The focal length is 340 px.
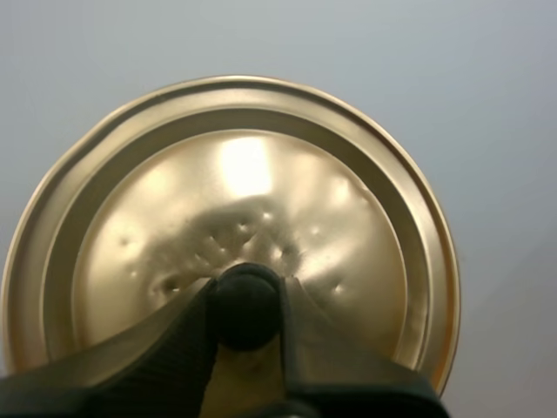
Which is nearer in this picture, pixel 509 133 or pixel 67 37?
pixel 67 37

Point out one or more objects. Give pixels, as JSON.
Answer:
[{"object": "round golden lid", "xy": [234, 191]}]

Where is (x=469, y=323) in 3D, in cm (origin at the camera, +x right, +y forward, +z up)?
(22.1, 40.1, -13.8)

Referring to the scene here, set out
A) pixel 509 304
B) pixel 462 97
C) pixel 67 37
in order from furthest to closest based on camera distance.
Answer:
pixel 509 304 > pixel 462 97 > pixel 67 37

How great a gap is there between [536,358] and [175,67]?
1.795 ft

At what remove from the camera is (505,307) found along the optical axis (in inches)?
16.04

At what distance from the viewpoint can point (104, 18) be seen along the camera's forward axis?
0.269 metres

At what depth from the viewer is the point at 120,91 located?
0.913 ft

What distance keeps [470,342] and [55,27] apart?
529mm

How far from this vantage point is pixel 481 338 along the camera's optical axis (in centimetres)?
41.1

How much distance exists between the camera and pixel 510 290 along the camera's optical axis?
40.3cm

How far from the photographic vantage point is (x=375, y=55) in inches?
12.42

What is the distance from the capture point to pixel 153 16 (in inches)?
10.85

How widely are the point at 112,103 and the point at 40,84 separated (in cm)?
5.5

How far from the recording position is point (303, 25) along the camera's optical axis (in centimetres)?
29.9

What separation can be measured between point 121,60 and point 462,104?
322 millimetres

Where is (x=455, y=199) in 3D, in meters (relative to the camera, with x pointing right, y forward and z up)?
(0.182, 0.360, 0.009)

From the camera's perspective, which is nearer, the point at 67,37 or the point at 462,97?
the point at 67,37
